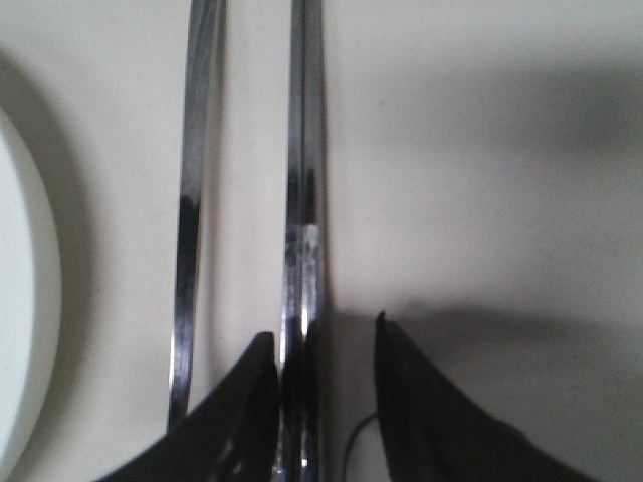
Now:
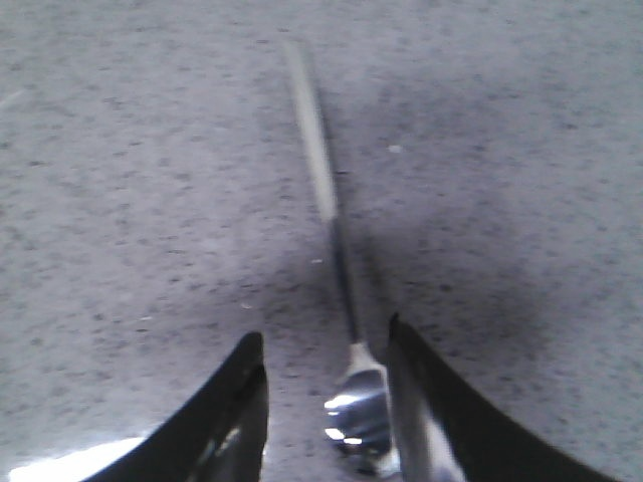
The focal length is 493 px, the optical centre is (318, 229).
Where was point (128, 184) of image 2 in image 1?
out of view
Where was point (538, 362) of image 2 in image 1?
out of view
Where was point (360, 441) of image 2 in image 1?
out of view
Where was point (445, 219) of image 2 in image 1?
out of view
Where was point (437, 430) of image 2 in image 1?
on the gripper
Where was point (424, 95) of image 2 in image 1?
out of view
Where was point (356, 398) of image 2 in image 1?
out of view
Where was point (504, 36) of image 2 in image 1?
out of view
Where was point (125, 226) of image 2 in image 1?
out of view
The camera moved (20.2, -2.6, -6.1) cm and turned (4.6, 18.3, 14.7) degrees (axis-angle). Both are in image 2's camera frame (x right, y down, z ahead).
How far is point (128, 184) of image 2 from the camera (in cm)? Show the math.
In image 1: out of view, so can't triangulate
Depth by eye: about 20.6 cm
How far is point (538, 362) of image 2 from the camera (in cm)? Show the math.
In image 1: out of view, so can't triangulate
Depth by eye: about 20.3 cm
